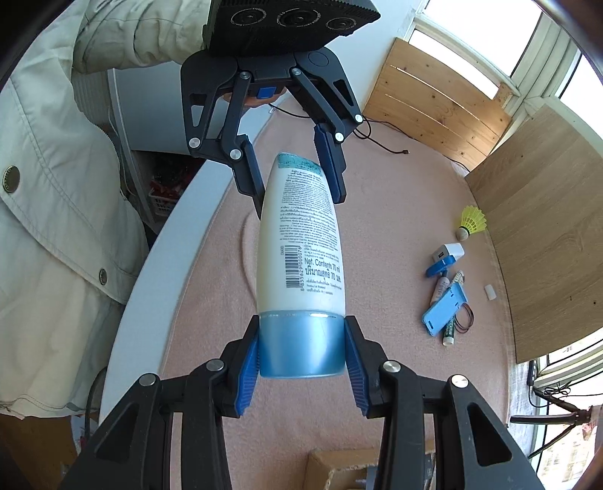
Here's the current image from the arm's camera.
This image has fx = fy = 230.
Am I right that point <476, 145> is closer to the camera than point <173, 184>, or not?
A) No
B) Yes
B
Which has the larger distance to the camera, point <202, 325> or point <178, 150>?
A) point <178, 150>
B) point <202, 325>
A
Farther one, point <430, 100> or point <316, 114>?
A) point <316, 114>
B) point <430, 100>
B
